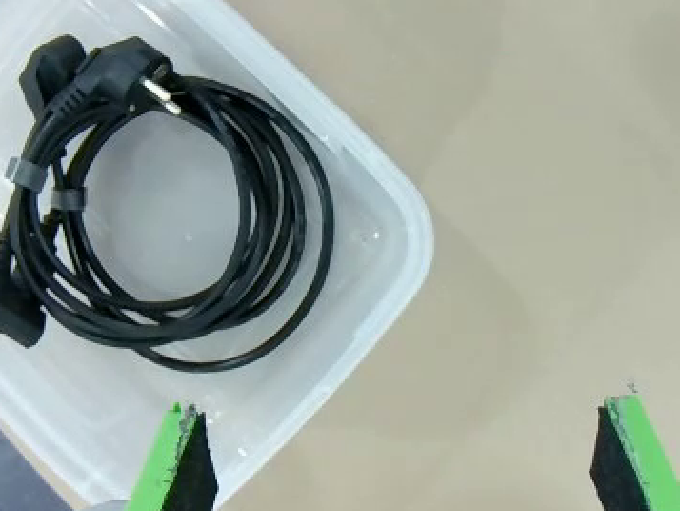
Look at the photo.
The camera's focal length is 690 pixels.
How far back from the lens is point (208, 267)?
~399 millimetres

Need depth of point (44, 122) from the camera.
~339 millimetres

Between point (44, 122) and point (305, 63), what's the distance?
~153 millimetres

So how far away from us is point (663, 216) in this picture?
~379 millimetres

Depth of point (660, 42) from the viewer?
~373 millimetres

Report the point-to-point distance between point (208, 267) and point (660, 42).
~302 millimetres

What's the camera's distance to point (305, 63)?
~394 millimetres

